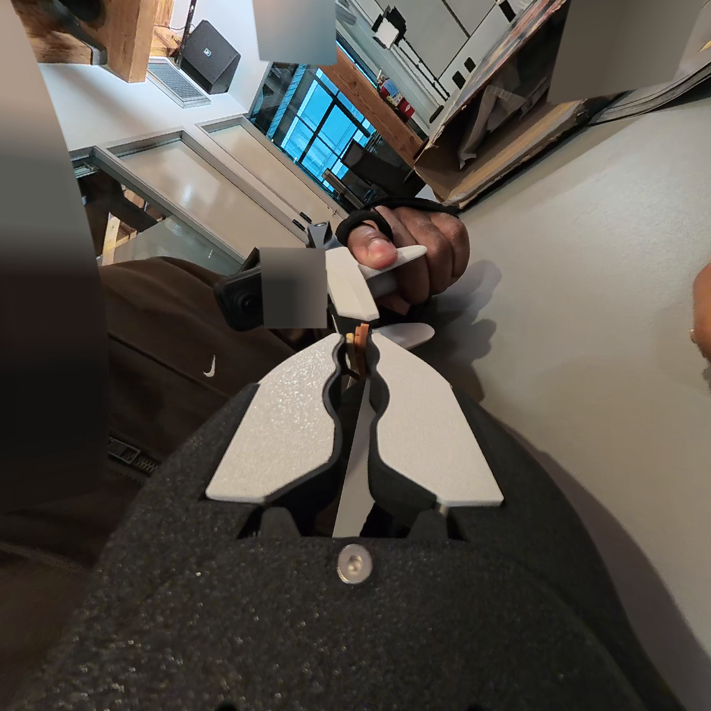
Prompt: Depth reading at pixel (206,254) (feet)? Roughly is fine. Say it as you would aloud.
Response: Eight feet

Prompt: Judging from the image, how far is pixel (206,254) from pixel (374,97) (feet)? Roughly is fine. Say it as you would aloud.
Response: Six feet

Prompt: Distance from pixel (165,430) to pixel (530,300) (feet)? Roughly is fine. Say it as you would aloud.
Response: One foot

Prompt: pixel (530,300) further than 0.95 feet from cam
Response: No

